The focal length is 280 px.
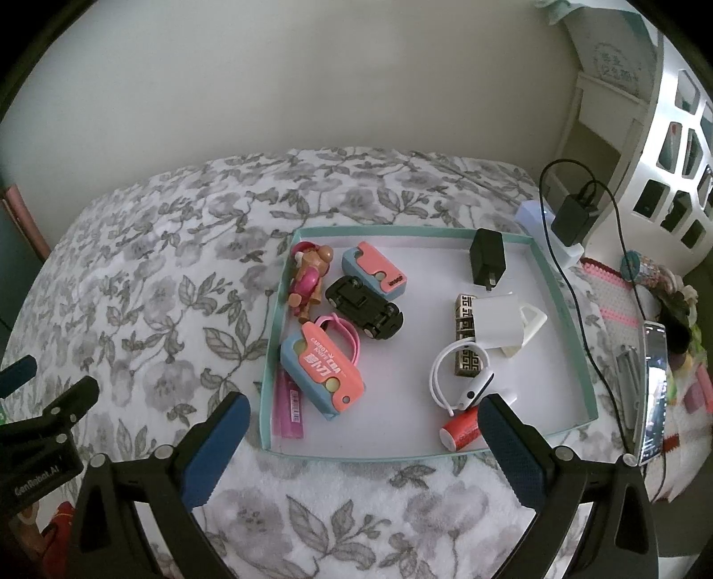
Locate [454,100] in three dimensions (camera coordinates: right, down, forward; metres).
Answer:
(0.182, -0.417, 0.392)

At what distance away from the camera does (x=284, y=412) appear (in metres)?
0.197

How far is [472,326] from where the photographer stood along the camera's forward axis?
0.761ft

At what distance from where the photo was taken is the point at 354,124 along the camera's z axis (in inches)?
18.09

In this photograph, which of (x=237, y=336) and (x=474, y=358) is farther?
(x=237, y=336)

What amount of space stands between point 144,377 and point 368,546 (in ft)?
0.899

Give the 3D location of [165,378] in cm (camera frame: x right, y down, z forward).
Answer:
(-20.3, 6.7, 22.5)

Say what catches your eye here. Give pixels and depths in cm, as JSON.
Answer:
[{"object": "black toy car", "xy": [362, 306], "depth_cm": 23.7}, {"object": "teal-rimmed white tray", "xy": [571, 331], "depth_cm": 22.2}, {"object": "white earpiece", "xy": [459, 383], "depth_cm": 22.1}, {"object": "black charger", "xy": [487, 260], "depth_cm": 25.1}, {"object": "floral bedspread", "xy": [169, 284], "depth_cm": 29.1}, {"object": "plugged-in adapter", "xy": [572, 215], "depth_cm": 25.2}]

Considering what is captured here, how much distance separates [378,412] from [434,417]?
0.046 m

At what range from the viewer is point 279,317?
0.237 meters

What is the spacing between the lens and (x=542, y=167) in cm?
46.5

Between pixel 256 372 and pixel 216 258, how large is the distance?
0.568 feet

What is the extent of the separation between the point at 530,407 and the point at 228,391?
27.6 centimetres

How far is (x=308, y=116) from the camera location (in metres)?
0.447

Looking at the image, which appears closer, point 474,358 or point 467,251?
point 474,358

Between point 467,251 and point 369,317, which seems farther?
point 467,251

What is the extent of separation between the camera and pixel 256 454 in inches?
7.56

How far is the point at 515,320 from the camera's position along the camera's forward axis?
0.194m
